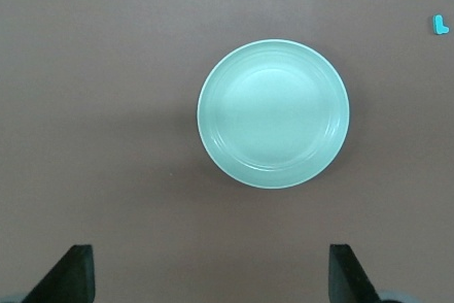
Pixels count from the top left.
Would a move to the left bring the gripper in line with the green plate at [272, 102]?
nope
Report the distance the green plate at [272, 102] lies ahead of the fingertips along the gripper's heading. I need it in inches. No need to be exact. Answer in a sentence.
Along the tool axis, the green plate at [272, 102] sits beyond the tool tip by 15 in.
